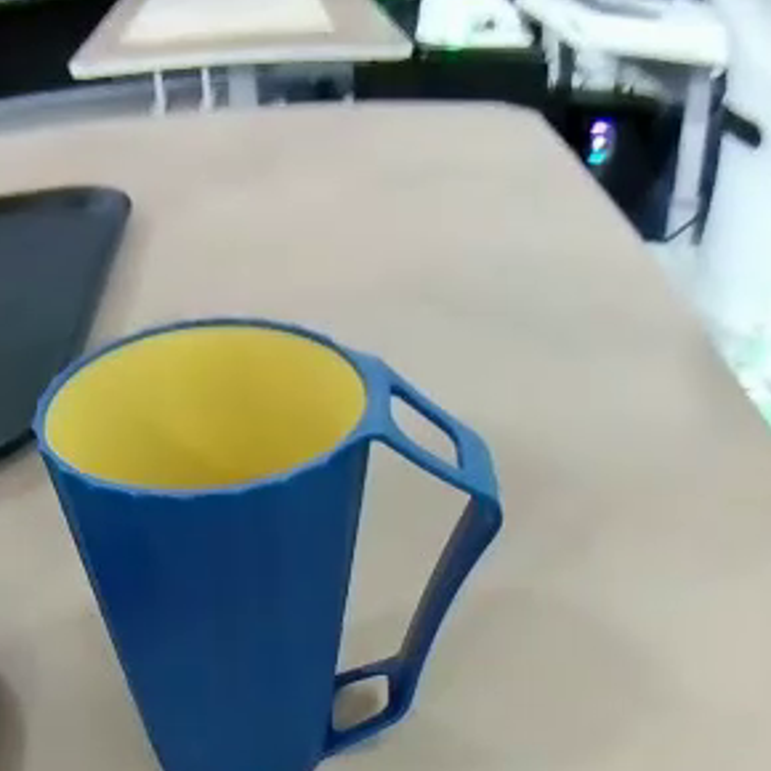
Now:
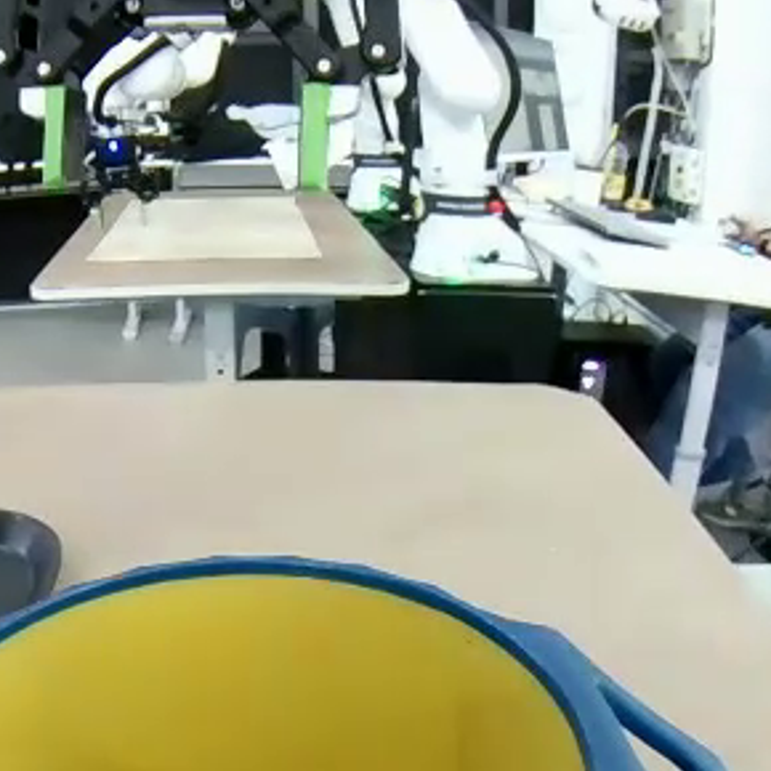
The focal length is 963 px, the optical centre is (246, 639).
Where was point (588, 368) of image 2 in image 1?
[599, 129]
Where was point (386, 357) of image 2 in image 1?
hidden
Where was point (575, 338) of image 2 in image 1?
[584, 103]
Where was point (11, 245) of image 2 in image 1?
[40, 42]
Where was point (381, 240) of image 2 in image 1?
[389, 15]
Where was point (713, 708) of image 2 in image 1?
[575, 271]
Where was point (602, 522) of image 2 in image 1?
[521, 182]
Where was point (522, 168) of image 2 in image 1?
out of view
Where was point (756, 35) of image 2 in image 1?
out of view
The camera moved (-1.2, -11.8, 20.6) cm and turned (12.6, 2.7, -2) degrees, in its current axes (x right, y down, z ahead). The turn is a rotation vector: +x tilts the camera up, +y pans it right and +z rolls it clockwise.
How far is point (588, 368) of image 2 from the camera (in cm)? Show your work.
In image 1: (599, 129)
Lens distortion: too large to triangulate
Estimated depth ~ 233.1 cm
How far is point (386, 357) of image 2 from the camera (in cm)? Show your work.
In image 1: hidden, so can't triangulate
Estimated depth ~ 167.7 cm
